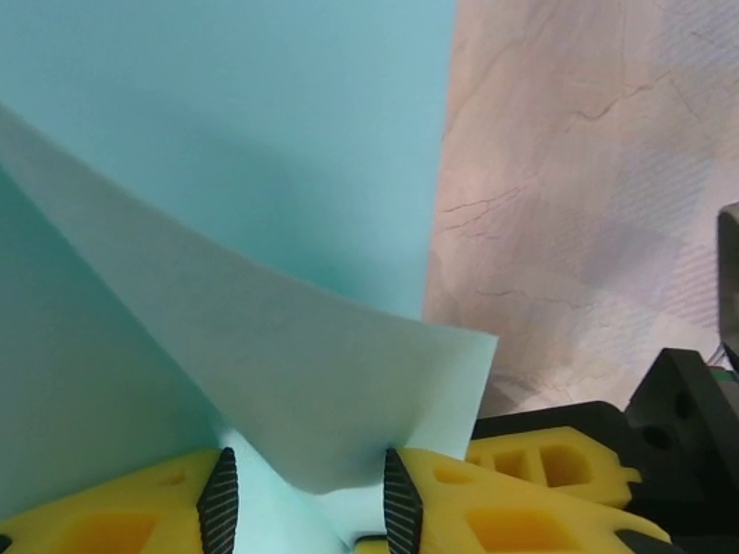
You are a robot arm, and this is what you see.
What planar nudge makes the fingers point straight at the paper seen at (x=187, y=116) in cm? Roughly is fine. Don't use digits. left two centimetres and up six centimetres
